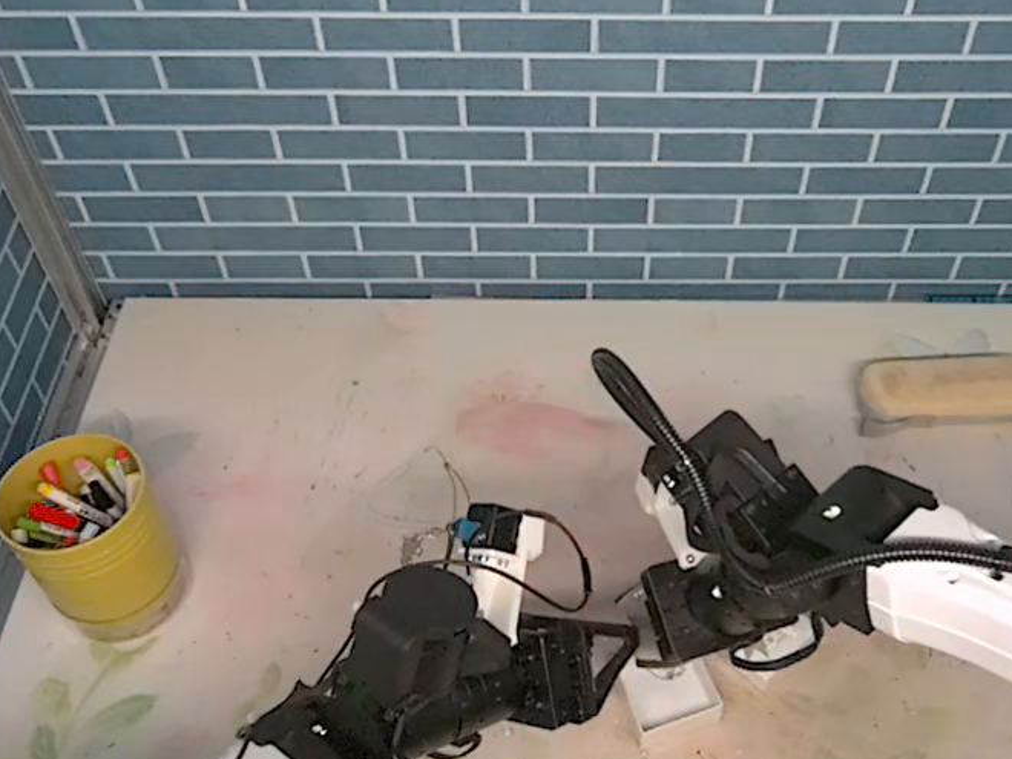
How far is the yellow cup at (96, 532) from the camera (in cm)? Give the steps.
Actual span ≈ 19.3 cm
Edge pixels: (24, 439), (168, 625)
Apparent span = √((168 − 24)² + (625 − 439)²) = 235 px
Focal length ≈ 1130 px
Depth = focal length × actual span ÷ apparent span = 1130 × 19.3 ÷ 235 = 92.8 cm
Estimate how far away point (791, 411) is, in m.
1.155
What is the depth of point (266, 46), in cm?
102.7
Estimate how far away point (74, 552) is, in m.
0.863
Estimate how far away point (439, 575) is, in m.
0.680
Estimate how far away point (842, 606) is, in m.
0.603
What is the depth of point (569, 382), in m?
1.171
